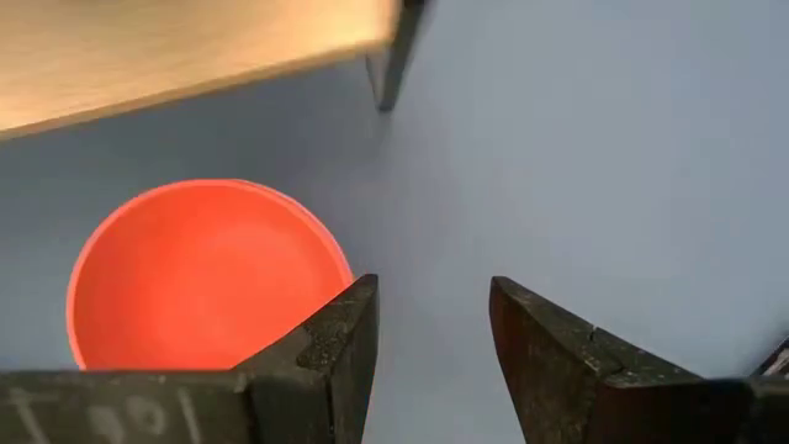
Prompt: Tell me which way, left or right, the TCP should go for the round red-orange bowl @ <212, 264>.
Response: Looks like left.

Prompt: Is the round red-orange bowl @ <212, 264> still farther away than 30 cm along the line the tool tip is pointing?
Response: No

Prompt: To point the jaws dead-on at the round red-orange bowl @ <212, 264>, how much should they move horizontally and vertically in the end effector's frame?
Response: It's 14.7 cm left and 7.6 cm down in the gripper's frame.

